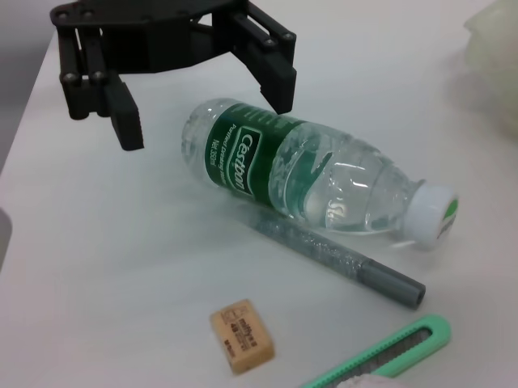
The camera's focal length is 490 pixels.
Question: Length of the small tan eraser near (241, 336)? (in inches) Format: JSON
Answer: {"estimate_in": 1.3}

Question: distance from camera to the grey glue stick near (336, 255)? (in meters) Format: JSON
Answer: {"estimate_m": 0.272}

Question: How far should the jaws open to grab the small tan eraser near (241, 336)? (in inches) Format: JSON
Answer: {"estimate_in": 0.9}

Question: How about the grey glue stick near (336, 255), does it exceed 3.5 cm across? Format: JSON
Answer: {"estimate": false}

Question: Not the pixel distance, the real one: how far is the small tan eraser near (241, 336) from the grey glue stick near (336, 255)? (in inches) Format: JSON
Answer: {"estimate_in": 2.8}

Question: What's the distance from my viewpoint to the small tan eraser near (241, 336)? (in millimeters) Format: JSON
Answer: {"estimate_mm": 239}

